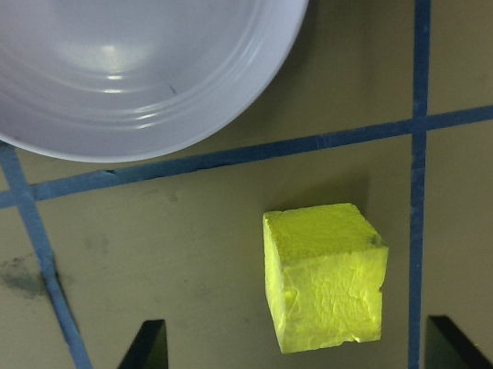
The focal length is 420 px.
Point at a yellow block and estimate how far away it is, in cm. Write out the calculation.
Location: (324, 289)
Edges: (318, 205), (336, 346)
Span in the image = √((336 − 318)² + (346 − 205)²) = 142 px
Physical span ≈ 8.3 cm
Depth = focal length × physical span / span in the image = 420 × 8.3 / 142 = 24.5 cm
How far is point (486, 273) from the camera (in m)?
0.319
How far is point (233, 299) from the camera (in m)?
0.289
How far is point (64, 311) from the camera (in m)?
0.271
